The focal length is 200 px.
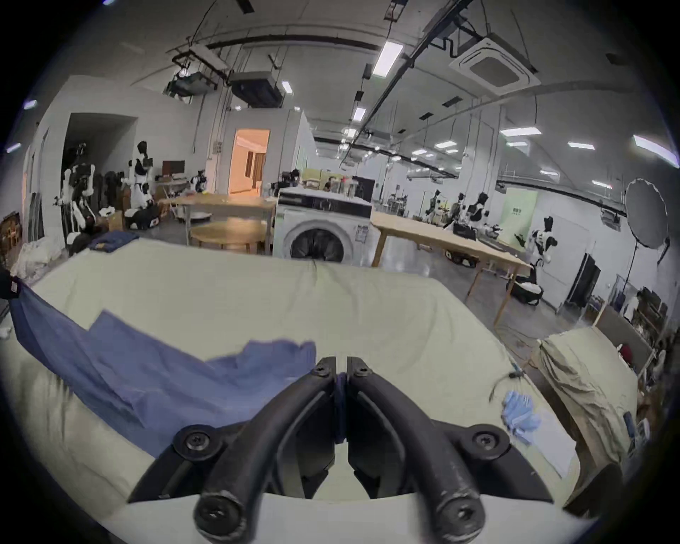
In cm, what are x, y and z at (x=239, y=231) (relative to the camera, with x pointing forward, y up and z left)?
(159.6, 35.8, 86.9)

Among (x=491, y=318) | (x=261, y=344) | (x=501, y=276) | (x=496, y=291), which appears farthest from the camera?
(x=501, y=276)

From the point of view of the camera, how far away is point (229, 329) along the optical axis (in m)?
0.420

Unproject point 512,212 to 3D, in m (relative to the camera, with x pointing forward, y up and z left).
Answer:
(3.424, 1.396, -4.017)

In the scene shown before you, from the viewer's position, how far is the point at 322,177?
6.552 m

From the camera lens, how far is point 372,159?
681.7cm

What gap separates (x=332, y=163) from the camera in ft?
22.861

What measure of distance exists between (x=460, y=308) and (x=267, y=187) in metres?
2.537

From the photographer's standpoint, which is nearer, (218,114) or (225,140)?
(218,114)

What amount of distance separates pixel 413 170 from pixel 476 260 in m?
4.763

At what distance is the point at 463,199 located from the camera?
4.353 m

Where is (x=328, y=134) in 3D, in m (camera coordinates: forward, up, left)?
(6.913, 5.563, 0.471)

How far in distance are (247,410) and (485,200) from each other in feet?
14.939

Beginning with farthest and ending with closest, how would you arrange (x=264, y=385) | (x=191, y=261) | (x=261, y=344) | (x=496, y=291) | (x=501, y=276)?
(x=501, y=276) > (x=496, y=291) > (x=191, y=261) > (x=261, y=344) > (x=264, y=385)

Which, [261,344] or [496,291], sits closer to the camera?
[261,344]

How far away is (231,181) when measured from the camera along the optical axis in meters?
5.558

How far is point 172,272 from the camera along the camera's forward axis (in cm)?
57.7

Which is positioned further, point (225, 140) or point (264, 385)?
point (225, 140)

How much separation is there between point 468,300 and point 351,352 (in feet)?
7.956

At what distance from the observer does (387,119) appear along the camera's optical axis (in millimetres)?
6846

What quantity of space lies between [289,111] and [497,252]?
6.278 metres

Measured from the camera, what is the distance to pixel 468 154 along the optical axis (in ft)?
15.981

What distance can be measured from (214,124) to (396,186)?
21.353 ft
